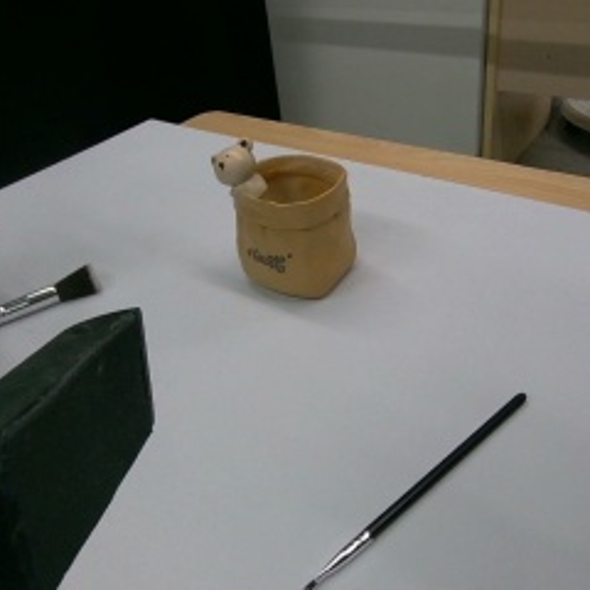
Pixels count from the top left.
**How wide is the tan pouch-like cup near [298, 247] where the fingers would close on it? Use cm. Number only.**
7.6

